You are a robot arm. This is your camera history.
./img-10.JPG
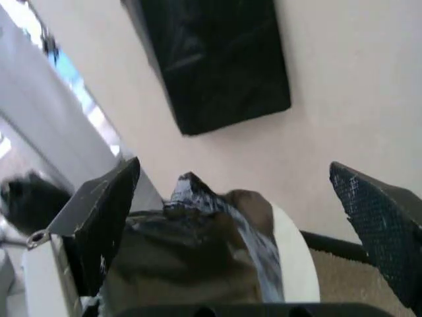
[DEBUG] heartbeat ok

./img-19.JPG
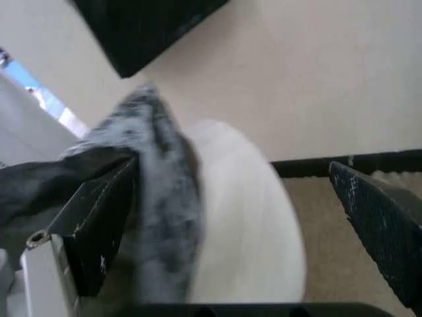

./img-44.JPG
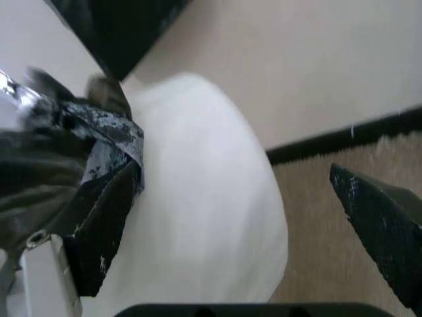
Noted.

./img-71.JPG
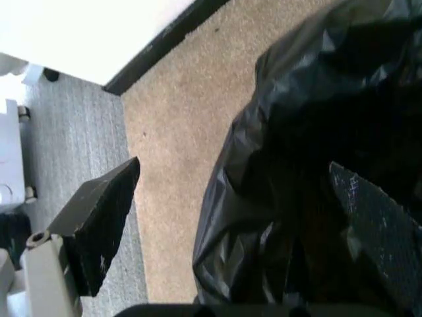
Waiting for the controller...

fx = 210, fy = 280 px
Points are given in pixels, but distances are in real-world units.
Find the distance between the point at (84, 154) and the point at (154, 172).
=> 349 mm
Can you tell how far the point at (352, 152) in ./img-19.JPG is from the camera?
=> 463 mm
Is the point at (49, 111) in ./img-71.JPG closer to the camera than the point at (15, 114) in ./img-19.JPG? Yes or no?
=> yes
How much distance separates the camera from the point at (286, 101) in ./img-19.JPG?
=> 425 mm
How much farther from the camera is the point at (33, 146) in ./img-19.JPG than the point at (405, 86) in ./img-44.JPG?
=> 774 mm
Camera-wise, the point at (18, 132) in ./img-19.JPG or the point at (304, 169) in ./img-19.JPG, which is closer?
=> the point at (304, 169) in ./img-19.JPG
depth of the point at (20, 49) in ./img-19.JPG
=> 579 mm
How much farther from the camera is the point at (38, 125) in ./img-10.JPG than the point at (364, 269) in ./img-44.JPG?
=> 755 mm
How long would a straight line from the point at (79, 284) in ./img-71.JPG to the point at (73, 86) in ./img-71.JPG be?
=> 894 mm
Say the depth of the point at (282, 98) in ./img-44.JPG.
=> 453 mm
